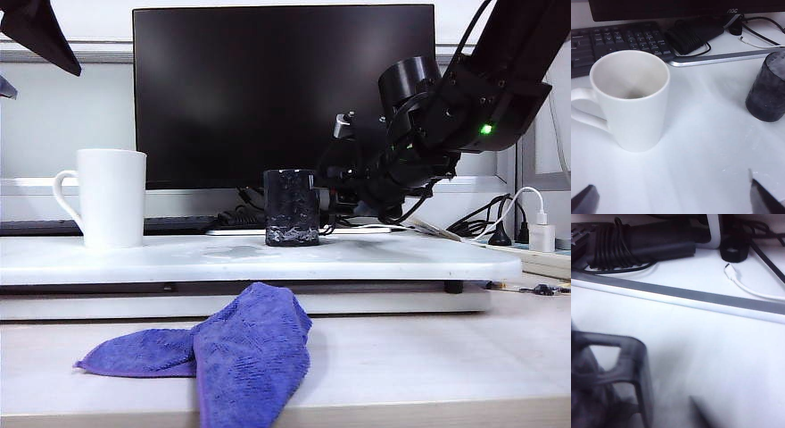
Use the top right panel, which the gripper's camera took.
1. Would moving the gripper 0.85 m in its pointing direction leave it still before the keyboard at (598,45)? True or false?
False.
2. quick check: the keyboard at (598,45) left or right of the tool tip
Left, as far as I can tell.
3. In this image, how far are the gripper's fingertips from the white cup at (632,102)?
It measures 0.125 m.
